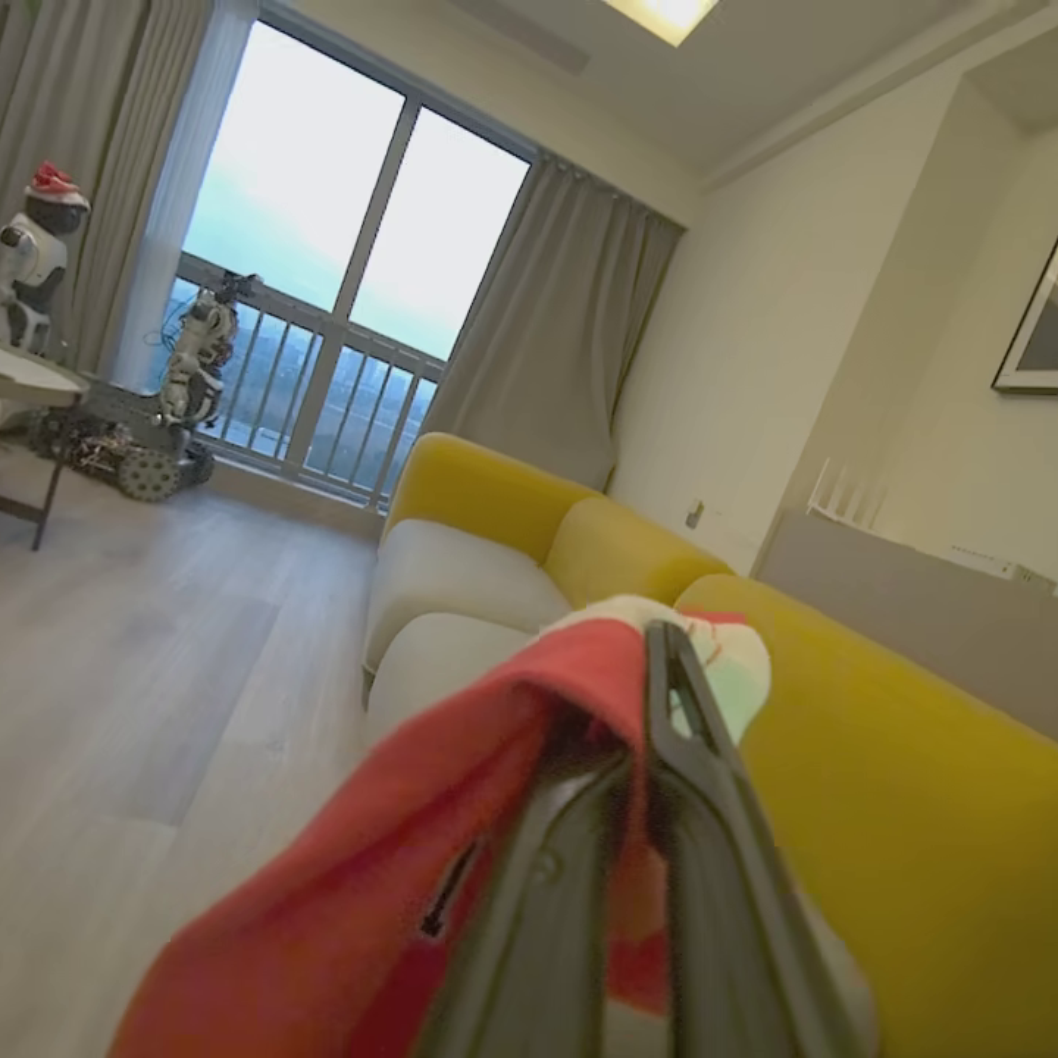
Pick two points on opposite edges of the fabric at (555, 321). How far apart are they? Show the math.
True span ≈ 83.0 cm
Endpoints: (481, 290), (633, 354)
Apparent span = sqrt((633 - 481)^2 + (354 - 290)^2) = 165 px
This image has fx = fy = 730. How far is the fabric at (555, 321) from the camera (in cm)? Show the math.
Distance = focal length * true span / apparent span = 730 * 83.0 / 165 = 367.2 cm
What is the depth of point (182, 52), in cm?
318.1
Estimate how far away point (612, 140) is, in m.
3.696
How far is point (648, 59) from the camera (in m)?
3.122
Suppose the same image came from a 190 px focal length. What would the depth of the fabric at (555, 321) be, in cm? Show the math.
Distance = focal length * true span / apparent span = 190 * 83.0 / 165 = 95.6 cm
